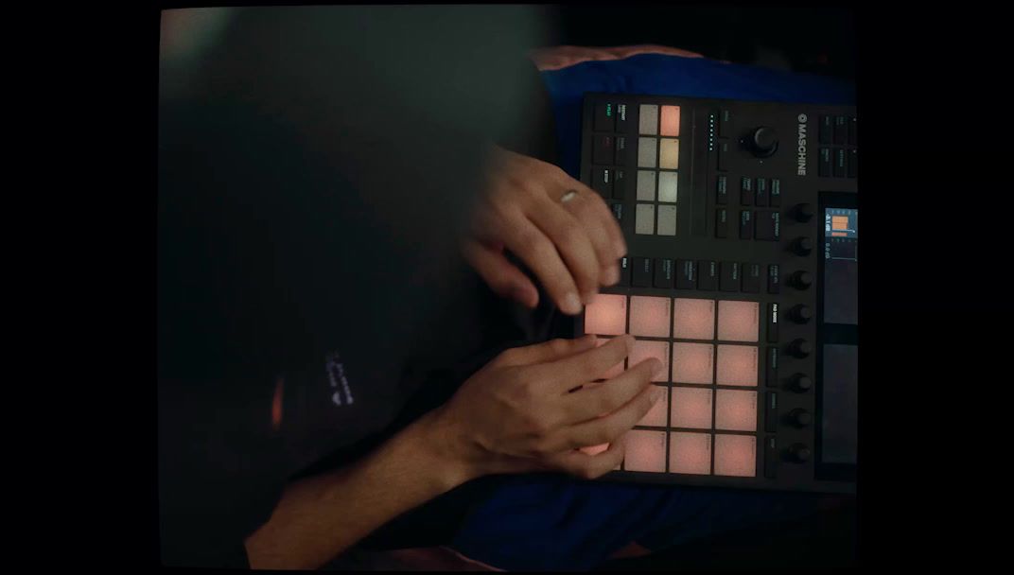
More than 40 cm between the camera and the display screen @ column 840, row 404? yes
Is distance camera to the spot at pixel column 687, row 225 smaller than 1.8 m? yes
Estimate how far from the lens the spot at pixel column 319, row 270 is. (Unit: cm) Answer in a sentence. The camera is separated from the spot at pixel column 319, row 270 by 93.7 cm.
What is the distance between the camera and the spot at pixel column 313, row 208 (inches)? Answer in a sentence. From the lens, the spot at pixel column 313, row 208 is about 37.1 in away.
